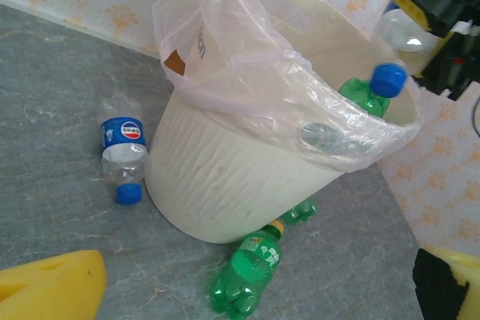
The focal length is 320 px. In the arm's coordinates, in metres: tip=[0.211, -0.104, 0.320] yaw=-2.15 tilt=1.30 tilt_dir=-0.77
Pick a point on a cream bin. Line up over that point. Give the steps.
Cream bin: at (226, 171)
Going straight down, the gripper lands: below the picture
Error right in the picture: about 0.063 m
Error up in the picture: about 0.179 m
Picture right, in the arm's axes = (cos(yaw), sin(yaw)) = (cos(-2.15), sin(-2.15)) = (-0.547, -0.837)
Picture up, in the arm's axes = (-sin(yaw), cos(yaw)) = (0.837, -0.547)
Move = error right * picture right + error up * picture up = 0.063 * (-0.547, -0.837) + 0.179 * (0.837, -0.547) = (0.115, -0.151) m
Goal = tip + move = (0.211, -0.104) + (0.115, -0.151) = (0.326, -0.255) m
Distance to move = sqrt(0.115^2 + (-0.151)^2) = 0.190 m
Already lined up (within 0.02 m)? 0.190 >= 0.02, so no
